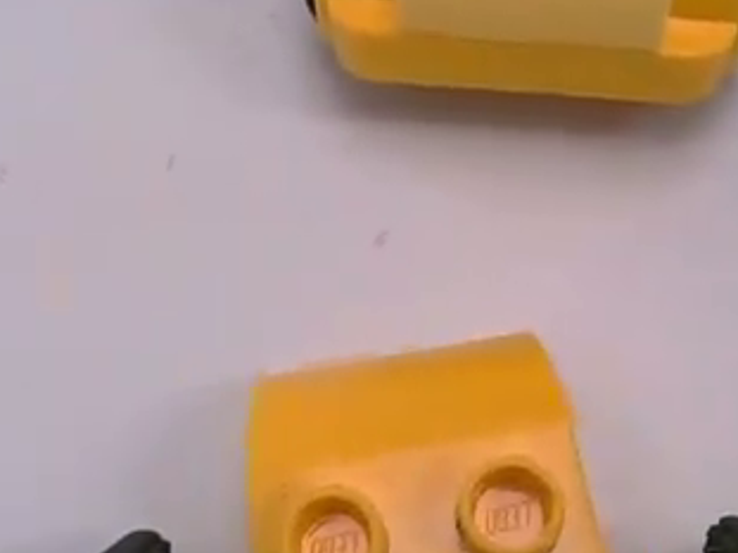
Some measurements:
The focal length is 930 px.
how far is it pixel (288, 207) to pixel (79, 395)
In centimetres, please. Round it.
4

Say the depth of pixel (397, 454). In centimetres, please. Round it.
9

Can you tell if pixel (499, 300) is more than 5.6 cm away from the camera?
yes

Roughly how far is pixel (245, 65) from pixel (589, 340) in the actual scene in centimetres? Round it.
6

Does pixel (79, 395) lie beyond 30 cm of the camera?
no

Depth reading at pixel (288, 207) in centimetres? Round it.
13

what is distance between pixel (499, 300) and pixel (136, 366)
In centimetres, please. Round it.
5

